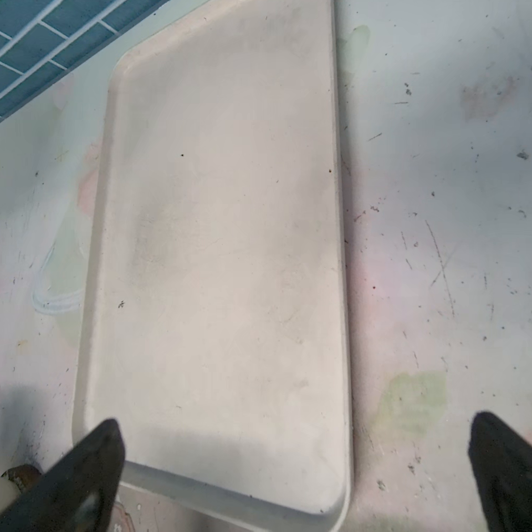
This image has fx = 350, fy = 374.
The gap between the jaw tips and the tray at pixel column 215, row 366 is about 7.1 inches.
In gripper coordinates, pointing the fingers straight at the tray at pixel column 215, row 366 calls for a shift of 2.1 inches to the left and 4.4 inches down.
